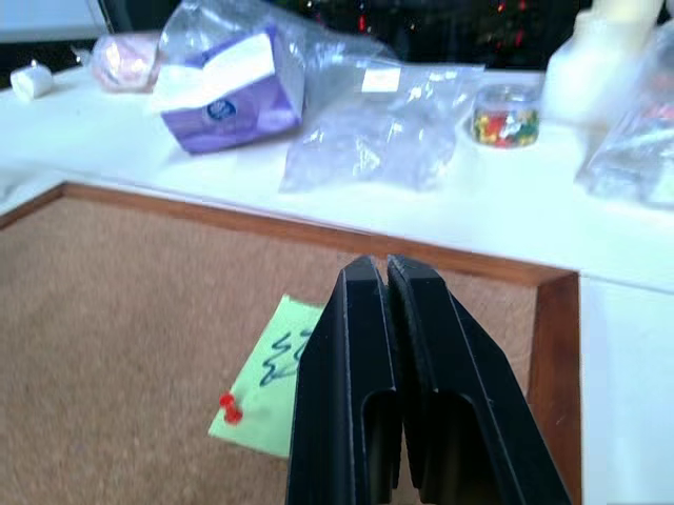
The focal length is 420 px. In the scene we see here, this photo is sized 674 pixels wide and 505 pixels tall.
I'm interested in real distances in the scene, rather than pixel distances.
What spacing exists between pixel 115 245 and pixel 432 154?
0.25 metres

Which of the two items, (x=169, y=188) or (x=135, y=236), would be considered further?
(x=169, y=188)

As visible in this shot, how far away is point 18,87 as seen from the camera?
2.130 feet

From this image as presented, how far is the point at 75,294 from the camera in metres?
0.23

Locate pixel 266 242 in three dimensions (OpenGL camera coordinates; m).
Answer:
(-0.041, 0.005, -0.262)

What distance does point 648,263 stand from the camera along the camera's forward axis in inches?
8.89

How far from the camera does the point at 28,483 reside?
0.492ft

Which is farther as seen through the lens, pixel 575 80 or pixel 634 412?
pixel 575 80

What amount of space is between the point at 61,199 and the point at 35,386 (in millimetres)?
204

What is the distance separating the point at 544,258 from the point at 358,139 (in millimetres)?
178

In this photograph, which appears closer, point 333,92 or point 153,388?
point 153,388

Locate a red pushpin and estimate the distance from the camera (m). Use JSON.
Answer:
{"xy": [229, 407], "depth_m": 0.168}

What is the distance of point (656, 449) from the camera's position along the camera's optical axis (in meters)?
0.15

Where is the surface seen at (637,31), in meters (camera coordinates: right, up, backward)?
(0.263, 0.189, -0.356)

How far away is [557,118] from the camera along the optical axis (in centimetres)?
40.3

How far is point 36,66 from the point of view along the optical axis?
676mm

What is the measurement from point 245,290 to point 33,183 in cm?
29.3

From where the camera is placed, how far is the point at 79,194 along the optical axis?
0.34 m
